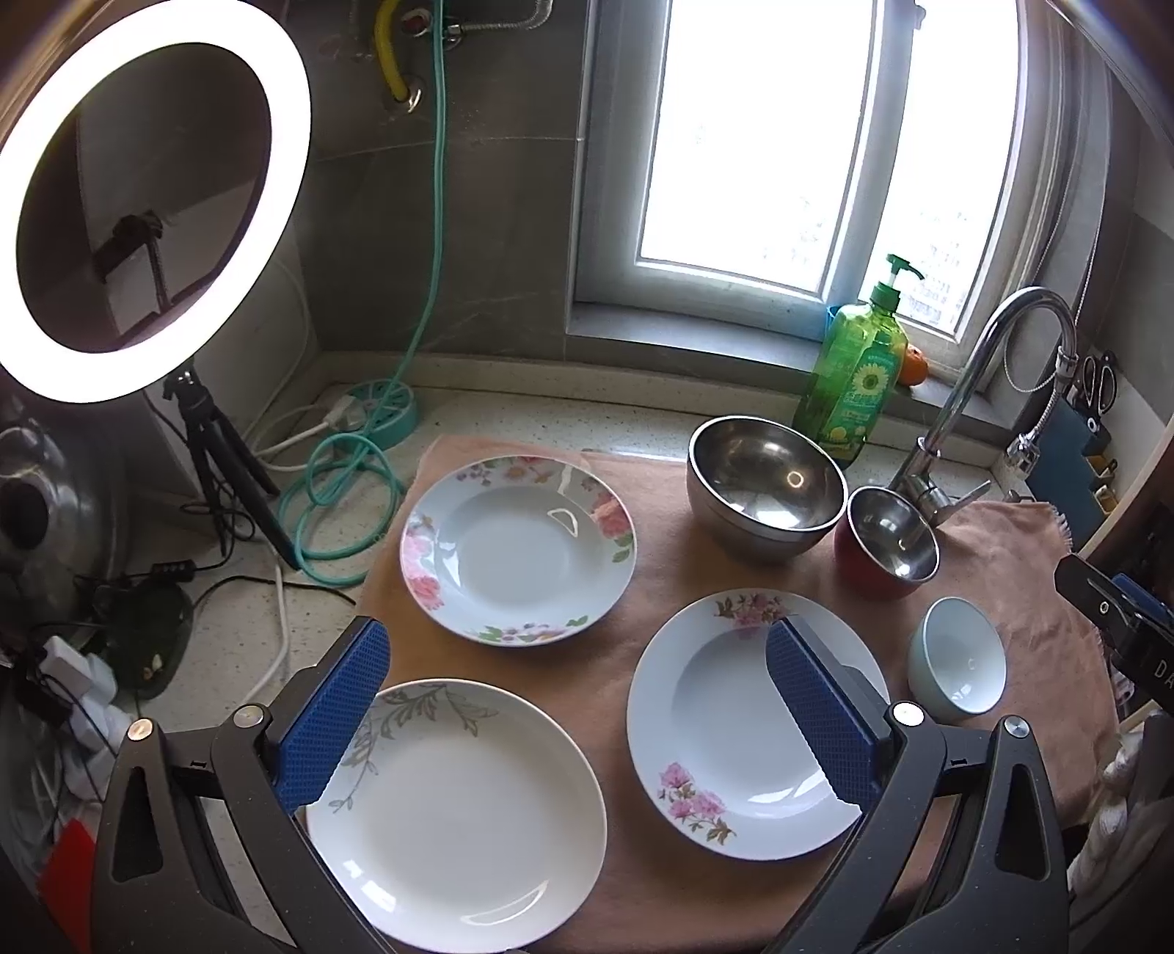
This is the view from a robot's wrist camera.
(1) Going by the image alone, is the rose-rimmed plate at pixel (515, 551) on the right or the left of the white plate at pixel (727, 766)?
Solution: Left
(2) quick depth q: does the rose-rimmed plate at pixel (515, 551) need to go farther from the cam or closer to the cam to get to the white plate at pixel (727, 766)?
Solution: Closer
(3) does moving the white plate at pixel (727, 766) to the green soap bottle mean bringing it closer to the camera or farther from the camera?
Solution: Farther
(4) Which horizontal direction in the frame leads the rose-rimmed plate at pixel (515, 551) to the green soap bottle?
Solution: Right
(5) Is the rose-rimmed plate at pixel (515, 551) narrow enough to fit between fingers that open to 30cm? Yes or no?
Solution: Yes
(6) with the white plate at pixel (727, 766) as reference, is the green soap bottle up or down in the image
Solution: Up
